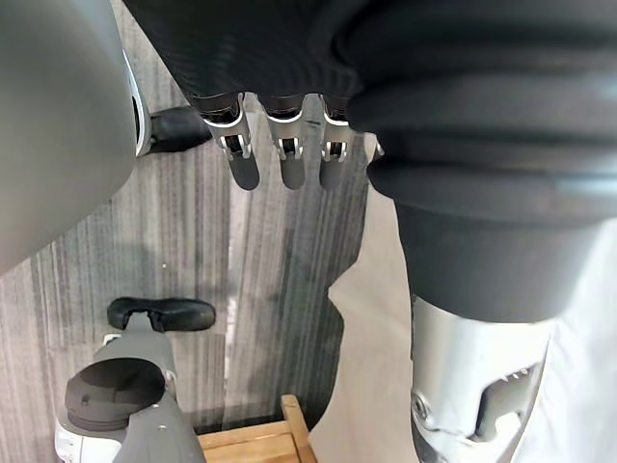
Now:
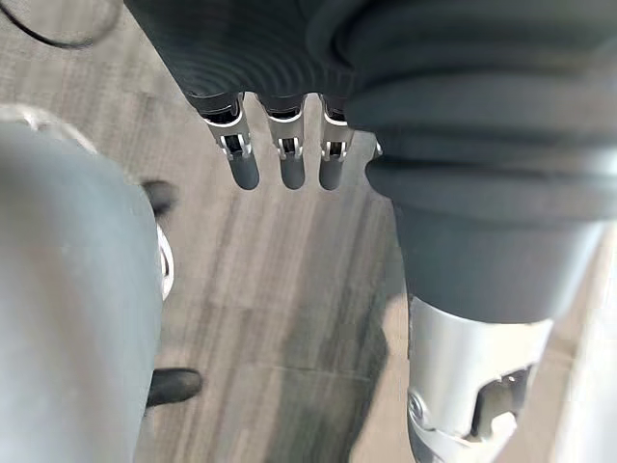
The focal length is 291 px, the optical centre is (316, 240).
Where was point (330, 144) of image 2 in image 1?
on the gripper
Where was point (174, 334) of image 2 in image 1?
[170, 256]
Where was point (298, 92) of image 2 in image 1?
on the gripper
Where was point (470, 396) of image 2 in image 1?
on the gripper
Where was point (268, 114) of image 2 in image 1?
on the gripper
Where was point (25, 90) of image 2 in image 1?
out of view
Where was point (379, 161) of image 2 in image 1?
on the gripper
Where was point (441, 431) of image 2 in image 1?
on the gripper
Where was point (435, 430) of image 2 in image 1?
on the gripper
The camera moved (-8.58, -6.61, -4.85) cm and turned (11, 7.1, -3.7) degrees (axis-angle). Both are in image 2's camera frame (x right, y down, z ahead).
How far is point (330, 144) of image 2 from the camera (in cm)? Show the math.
Match in image 1: it moves with the camera, so can't triangulate
Depth by eye: about 15.5 cm
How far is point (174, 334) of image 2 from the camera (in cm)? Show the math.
Match in image 1: (170, 256)
Lens distortion: small
With the camera's turn undone = (170, 256) rotated by (-11, -7.1, 3.7) degrees = (114, 305)
Parallax in x = 114 - 174 = -60 px
Pixels from centre = 114 - 316 = -202 px
Depth = (focal length * move right - pixels from centre * move ahead) / parallax = (291 * (-8.58) - (-202) * (-4.85)) / (-60) = (-2496.78 - 979.7) / (-60) = -3476.48 / (-60) = 57.9 cm
